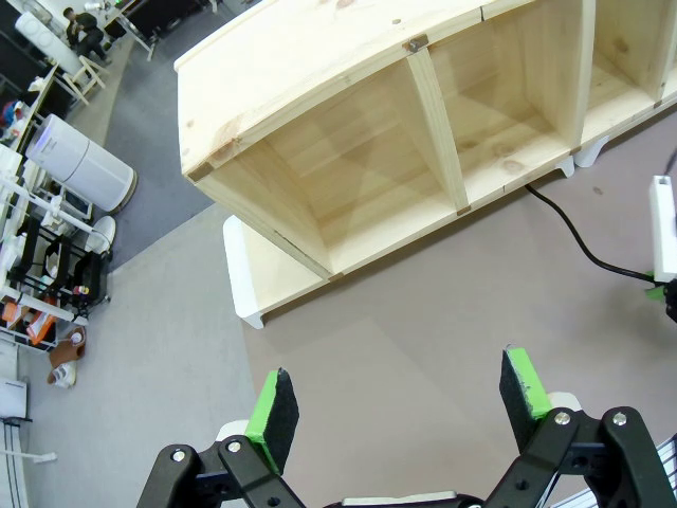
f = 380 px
Query: Given the spot at pixel (x=164, y=290) and the shelf at (x=361, y=158), return the one farther from the camera. Return JSON.
Result: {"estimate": "spot at pixel (x=164, y=290)"}
Query: Which is nearer to the camera, would you say: the spot at pixel (x=172, y=234) or the spot at pixel (x=204, y=370)? Return JSON.
Result: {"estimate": "spot at pixel (x=204, y=370)"}
Query: So which is further, the spot at pixel (x=613, y=94) or the spot at pixel (x=172, y=324)? Return JSON.
Result: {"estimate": "spot at pixel (x=172, y=324)"}
